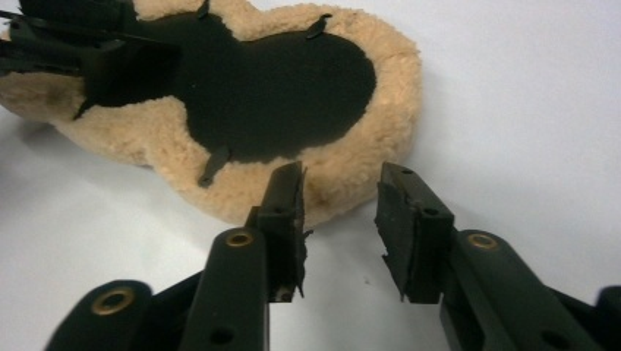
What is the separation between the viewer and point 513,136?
14.5 centimetres

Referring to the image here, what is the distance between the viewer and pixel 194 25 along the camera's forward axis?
0.636 feet

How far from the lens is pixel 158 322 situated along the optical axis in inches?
2.23

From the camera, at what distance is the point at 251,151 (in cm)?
12.3

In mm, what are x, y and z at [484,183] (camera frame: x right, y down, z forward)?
(75, 4, 137)

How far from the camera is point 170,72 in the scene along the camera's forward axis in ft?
0.573

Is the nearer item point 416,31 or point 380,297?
point 380,297

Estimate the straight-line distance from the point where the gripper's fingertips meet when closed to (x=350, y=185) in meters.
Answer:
0.011

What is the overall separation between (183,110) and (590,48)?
0.205m

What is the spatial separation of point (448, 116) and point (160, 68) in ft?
0.516

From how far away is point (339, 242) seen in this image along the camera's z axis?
138 millimetres

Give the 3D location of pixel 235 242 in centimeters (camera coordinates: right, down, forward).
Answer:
(-1.6, 1.5, 6.9)

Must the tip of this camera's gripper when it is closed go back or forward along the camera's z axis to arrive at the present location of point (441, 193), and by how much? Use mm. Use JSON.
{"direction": "forward", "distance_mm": 27}

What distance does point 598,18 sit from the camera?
0.545 ft

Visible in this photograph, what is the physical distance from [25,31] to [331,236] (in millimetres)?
169

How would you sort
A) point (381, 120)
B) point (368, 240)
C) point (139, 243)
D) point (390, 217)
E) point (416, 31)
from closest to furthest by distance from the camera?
point (390, 217)
point (381, 120)
point (368, 240)
point (139, 243)
point (416, 31)

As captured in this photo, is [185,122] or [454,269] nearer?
[454,269]

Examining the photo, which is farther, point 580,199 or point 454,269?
point 580,199

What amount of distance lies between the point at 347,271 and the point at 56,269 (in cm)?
14.8

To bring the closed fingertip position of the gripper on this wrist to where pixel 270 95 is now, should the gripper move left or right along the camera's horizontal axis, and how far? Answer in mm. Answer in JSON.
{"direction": "left", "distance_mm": 27}

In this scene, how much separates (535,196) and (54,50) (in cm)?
22.7

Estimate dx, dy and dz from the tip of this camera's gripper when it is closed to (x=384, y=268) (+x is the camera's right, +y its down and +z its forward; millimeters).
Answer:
(21, 31, 17)

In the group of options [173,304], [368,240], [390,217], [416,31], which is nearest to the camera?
[173,304]

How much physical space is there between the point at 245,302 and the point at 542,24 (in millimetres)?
209

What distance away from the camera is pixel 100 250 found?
0.527 ft

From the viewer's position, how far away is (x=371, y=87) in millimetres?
126

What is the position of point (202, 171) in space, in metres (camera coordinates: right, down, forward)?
(-0.040, -0.001, 0.119)
